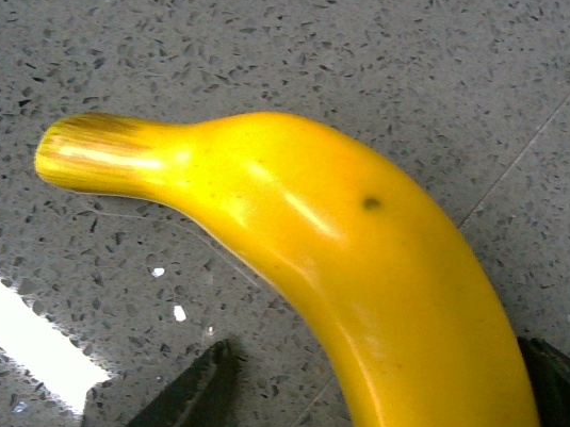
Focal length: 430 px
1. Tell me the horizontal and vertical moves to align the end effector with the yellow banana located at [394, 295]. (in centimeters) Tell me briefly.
Translate 0.4cm right and 2.6cm up.
